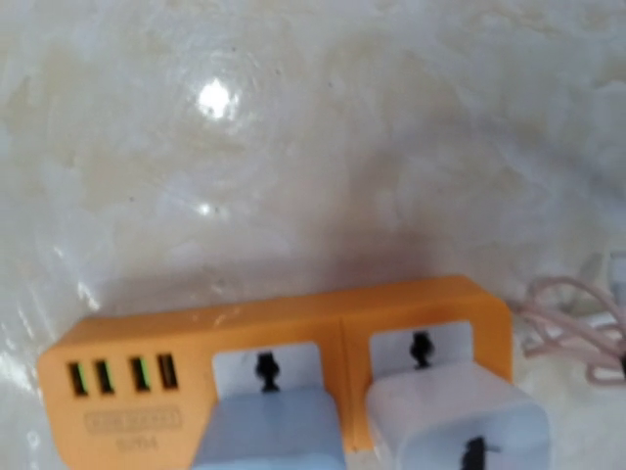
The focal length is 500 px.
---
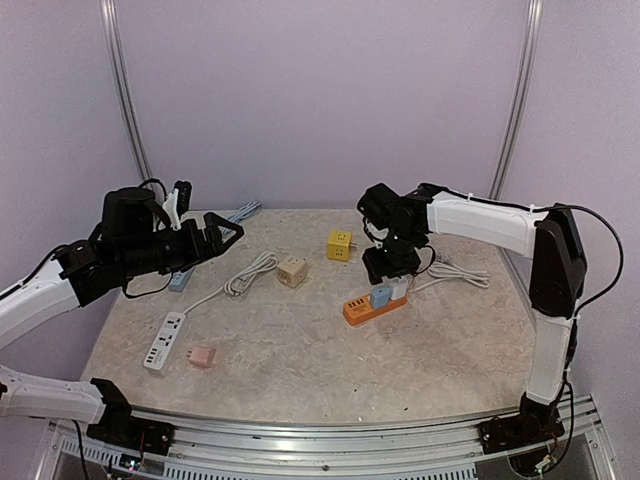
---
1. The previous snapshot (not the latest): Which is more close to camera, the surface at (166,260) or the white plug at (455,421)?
Looks like the white plug at (455,421).
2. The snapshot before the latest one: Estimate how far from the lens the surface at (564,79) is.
Looks like 17.7 cm.
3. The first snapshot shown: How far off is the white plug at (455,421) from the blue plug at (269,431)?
Around 4.9 cm.
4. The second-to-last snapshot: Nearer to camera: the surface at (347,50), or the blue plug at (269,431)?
Looks like the blue plug at (269,431).
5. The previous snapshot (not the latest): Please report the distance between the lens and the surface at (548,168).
That's 18.0 cm.
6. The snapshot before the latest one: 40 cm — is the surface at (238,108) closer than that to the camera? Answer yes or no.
Yes
